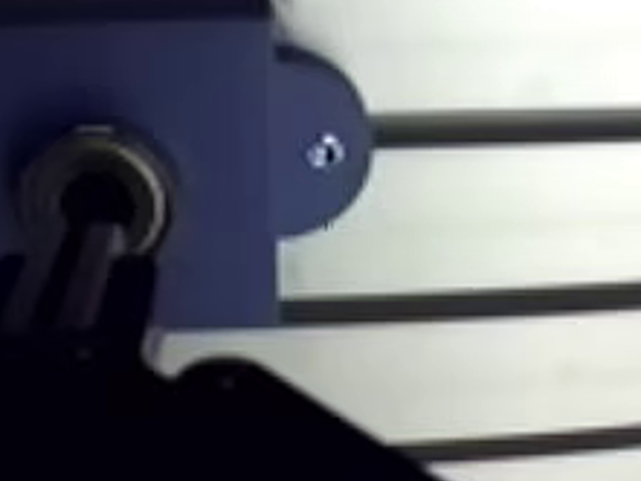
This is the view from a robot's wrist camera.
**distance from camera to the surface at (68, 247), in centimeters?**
around 16.5 cm

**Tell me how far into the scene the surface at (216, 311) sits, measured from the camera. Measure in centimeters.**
around 25.0 cm

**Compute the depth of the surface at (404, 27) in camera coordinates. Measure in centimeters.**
around 24.6 cm

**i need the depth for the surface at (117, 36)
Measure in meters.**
around 0.218 m

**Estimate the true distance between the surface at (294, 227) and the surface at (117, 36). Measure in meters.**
around 0.064 m

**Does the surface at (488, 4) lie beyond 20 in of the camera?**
no

